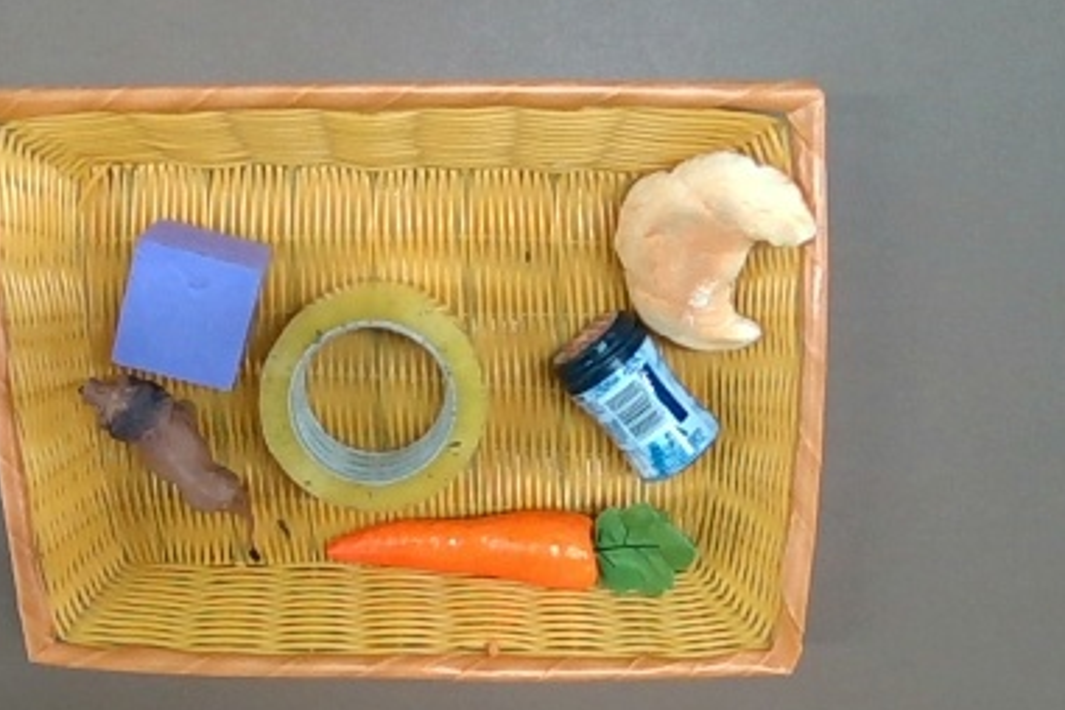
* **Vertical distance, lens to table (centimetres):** 56.3
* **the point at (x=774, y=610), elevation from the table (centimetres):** 4.8
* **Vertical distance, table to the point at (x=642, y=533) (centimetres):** 3.5
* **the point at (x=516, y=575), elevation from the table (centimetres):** 2.0
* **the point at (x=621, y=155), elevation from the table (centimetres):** 2.0
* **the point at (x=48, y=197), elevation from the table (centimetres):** 3.2
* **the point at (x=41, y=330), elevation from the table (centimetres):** 4.2
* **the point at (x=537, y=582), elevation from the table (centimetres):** 1.9
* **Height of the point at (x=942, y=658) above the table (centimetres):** 0.0
